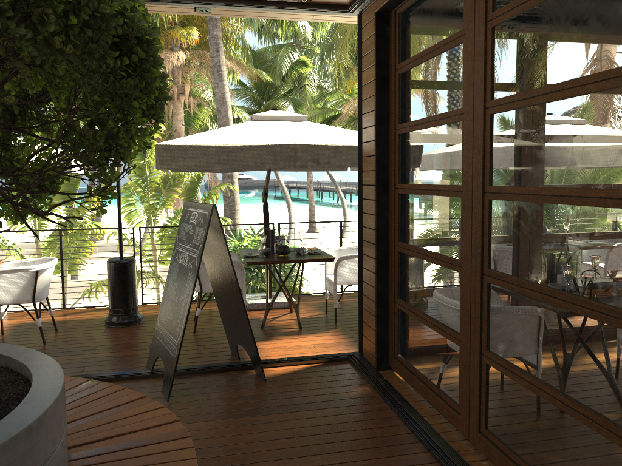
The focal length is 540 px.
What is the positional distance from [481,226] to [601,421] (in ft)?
3.73

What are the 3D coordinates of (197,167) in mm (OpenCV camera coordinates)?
(-958, -471, 4557)

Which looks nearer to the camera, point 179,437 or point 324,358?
point 179,437

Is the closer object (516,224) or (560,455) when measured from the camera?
(560,455)

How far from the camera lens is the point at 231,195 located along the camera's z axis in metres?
12.9

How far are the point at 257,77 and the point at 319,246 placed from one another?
461 inches

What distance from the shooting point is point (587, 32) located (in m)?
2.15

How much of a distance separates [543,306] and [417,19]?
2.21 metres

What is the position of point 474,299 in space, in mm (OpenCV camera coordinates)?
(921, 432, 3031)

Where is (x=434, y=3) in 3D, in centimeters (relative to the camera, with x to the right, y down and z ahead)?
(80, -141, 346)

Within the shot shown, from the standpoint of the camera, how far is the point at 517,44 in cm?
261

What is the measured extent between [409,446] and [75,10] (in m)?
2.87

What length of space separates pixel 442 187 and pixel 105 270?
2062cm

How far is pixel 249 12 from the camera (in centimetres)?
455

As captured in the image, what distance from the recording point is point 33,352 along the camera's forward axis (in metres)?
2.29

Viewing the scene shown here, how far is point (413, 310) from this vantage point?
391cm

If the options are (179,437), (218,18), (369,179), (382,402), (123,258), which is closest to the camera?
(179,437)

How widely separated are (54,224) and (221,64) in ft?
138

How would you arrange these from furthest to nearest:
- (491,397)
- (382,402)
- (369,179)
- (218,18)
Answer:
(218,18), (369,179), (382,402), (491,397)

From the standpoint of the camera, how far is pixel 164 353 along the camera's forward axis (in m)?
4.14

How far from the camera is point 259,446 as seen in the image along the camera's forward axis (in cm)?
317

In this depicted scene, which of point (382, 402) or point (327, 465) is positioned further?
point (382, 402)

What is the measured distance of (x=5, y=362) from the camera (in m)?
2.27
